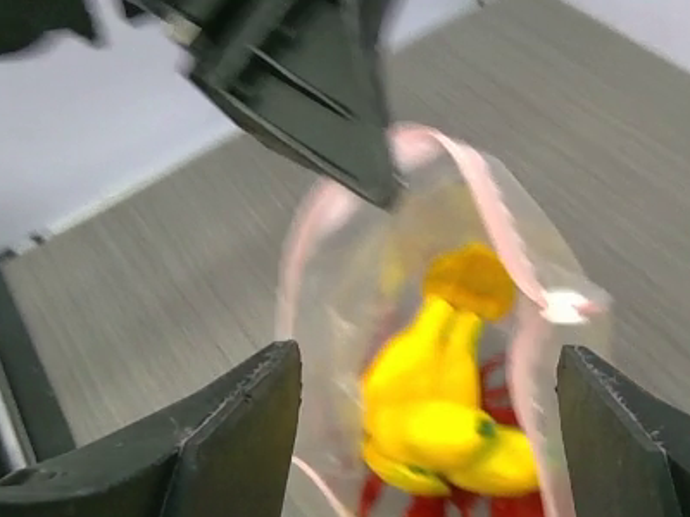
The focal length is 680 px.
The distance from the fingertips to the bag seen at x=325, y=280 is 0.134 m.
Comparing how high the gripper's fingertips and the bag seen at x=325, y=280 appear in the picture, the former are lower.
